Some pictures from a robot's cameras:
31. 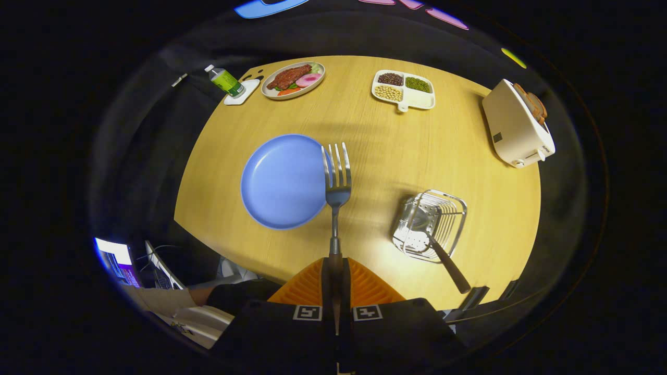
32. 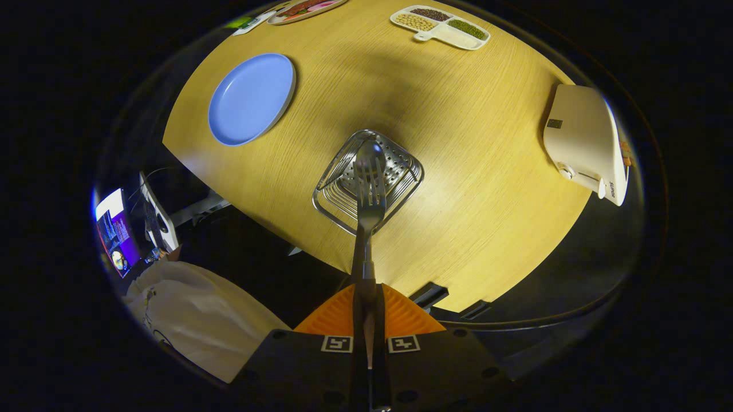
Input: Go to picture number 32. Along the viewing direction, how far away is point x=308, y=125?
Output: Approximately 23.8 cm
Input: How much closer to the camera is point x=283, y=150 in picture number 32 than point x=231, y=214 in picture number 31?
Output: 9.1 cm
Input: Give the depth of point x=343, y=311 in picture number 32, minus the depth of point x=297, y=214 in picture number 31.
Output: -21.7 cm
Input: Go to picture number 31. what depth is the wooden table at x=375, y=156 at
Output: Approximately 31.6 cm
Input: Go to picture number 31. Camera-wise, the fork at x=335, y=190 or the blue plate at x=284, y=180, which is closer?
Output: The fork
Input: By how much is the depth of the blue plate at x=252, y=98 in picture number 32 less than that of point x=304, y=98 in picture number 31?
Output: 16.6 cm
